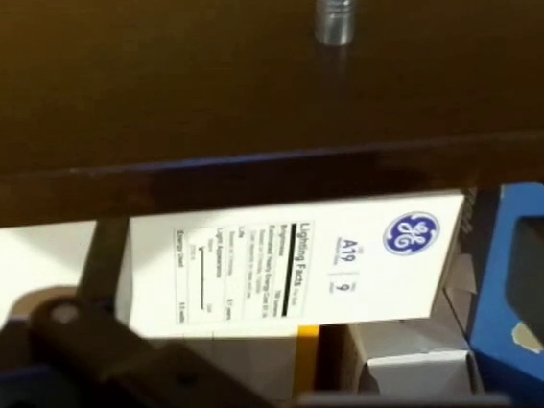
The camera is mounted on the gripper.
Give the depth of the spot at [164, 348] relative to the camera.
3.9 in
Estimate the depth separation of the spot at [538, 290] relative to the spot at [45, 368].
1.9 in
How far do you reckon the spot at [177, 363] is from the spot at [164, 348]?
0.2 in
